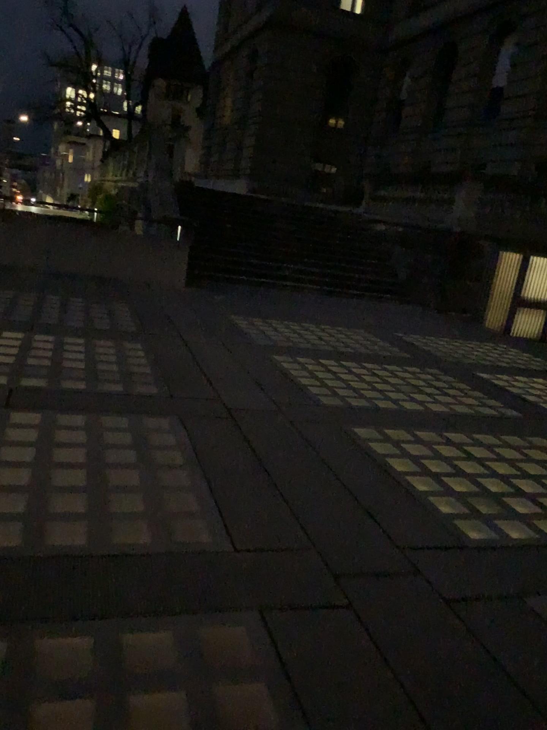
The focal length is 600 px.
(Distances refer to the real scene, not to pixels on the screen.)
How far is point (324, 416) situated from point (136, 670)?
9.41 ft

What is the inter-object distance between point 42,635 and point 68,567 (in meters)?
0.38

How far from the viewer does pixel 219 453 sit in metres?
3.64

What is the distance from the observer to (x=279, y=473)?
3.51 metres

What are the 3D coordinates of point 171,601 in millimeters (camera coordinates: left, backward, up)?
(379, -2252, -913)

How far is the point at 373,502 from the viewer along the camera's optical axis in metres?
3.35

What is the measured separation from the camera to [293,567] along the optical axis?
2600 mm

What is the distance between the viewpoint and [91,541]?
257cm

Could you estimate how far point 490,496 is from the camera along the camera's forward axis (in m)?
3.69

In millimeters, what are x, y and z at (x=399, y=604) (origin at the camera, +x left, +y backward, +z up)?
(-518, -2473, -1014)

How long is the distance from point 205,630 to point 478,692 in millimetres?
965

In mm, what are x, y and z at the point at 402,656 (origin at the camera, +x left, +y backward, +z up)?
(-468, -2184, -1081)

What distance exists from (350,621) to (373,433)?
7.18 feet

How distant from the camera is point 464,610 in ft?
8.23

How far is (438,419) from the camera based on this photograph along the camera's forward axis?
4969mm

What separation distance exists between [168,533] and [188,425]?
132 centimetres

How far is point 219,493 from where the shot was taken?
10.3ft
